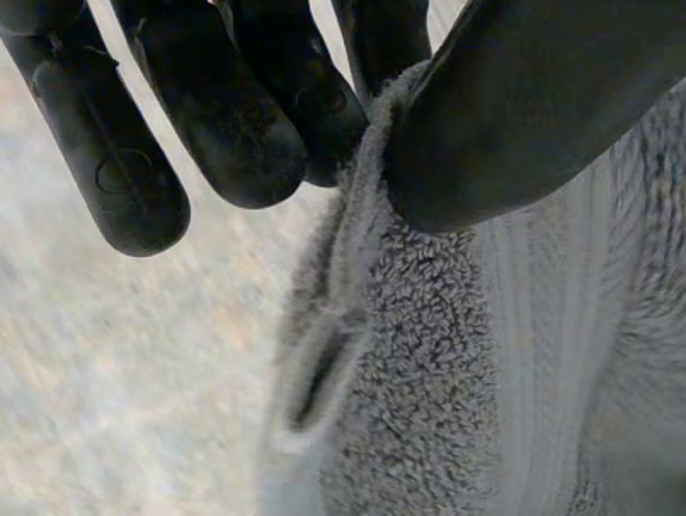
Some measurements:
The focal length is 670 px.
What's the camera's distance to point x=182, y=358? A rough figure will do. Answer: 569 millimeters
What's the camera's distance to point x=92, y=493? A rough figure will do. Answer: 550 millimeters
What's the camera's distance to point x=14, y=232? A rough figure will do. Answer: 540 millimeters
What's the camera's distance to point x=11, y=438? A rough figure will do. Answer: 536 millimeters
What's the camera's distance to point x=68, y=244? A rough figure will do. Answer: 549 millimeters
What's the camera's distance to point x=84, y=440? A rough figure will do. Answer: 549 millimeters
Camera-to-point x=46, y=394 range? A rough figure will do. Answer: 543 millimeters
